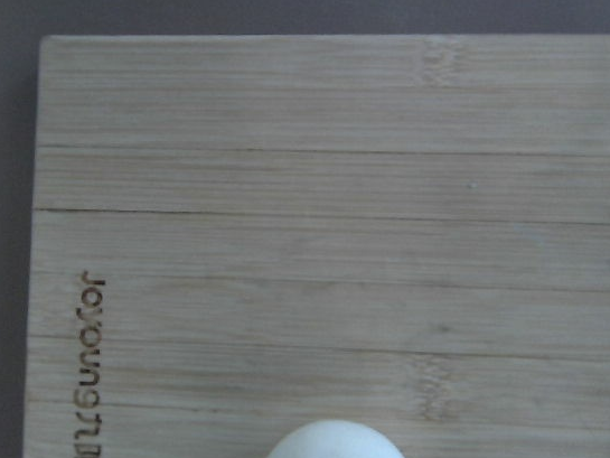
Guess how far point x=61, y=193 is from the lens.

0.185 m

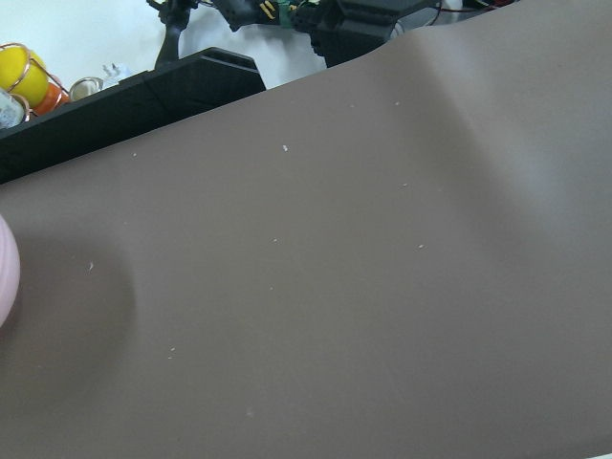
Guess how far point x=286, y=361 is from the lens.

0.350 m

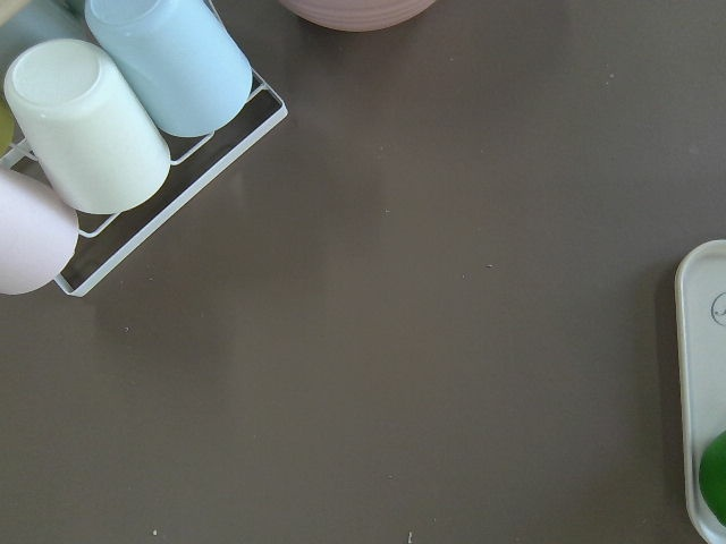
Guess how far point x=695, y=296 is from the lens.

0.388 m

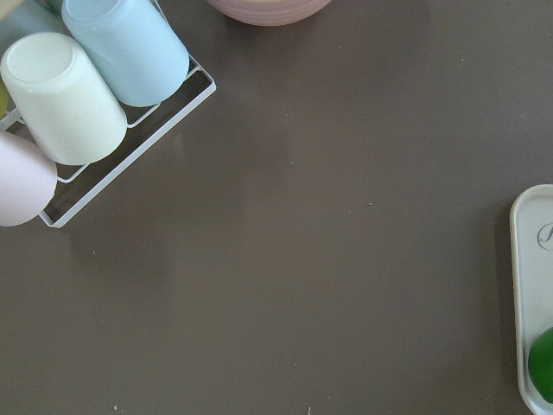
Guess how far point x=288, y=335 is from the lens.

0.388 m

